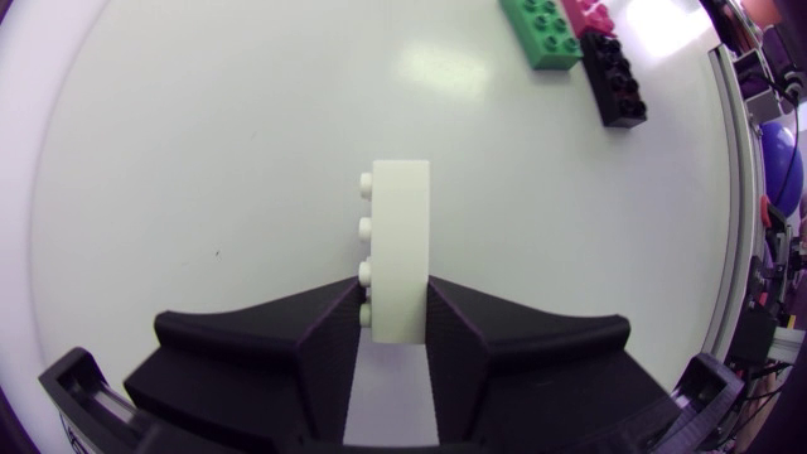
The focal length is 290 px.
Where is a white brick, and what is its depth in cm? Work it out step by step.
Pixel: (402, 246)
Edges: (370, 252), (429, 252)
Size in the image = 429 - 370 = 59 px
Physical size ~ 2.3 cm
Distance = focal length * physical size / size in the image = 290 * 2.3 / 59 = 11.3 cm
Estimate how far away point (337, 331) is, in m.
0.08
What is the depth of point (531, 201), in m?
0.14
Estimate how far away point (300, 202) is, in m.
0.14
